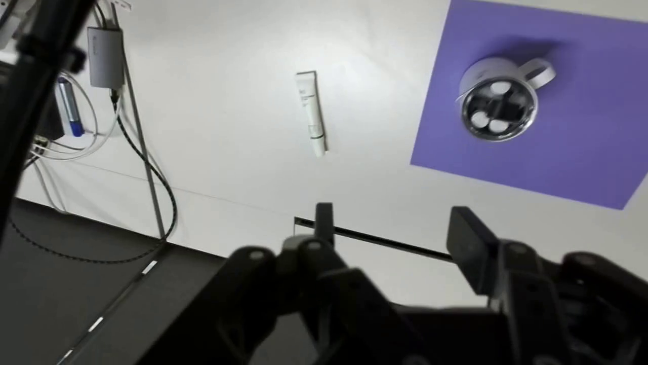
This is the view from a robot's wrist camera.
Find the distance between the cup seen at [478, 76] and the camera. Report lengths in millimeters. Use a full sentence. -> In camera coordinates, the cup seen at [478, 76] has a depth of 461mm.
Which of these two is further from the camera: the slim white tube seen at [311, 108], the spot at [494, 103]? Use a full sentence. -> Seen from the camera, of the slim white tube seen at [311, 108] and the spot at [494, 103] the further one is the slim white tube seen at [311, 108].
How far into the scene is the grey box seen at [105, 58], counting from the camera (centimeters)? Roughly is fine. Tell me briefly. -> The depth of the grey box seen at [105, 58] is 67cm.
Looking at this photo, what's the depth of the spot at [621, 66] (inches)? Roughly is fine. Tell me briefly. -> The spot at [621, 66] sits 19in from the camera.
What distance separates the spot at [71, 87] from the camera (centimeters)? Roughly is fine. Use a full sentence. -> The spot at [71, 87] has a depth from the camera of 75cm.
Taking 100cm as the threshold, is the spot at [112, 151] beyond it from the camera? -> no
